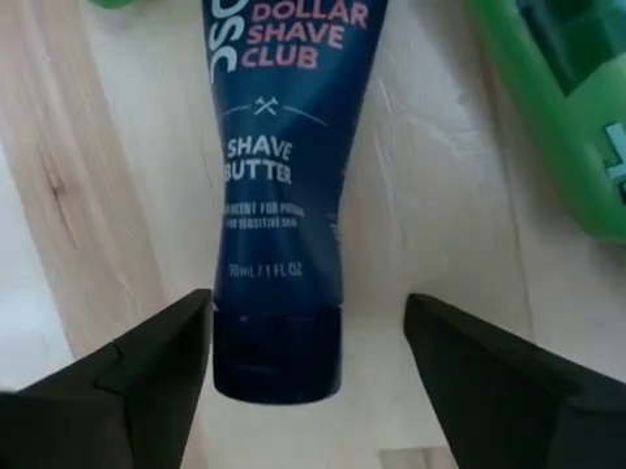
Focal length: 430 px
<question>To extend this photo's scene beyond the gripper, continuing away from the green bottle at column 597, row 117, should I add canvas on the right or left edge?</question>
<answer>Left</answer>
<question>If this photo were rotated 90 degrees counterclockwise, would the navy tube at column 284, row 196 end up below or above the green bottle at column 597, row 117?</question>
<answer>Below</answer>
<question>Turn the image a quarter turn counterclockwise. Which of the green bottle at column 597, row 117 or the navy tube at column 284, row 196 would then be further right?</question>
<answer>The navy tube</answer>
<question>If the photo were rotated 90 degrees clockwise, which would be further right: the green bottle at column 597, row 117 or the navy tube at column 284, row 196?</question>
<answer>The green bottle</answer>
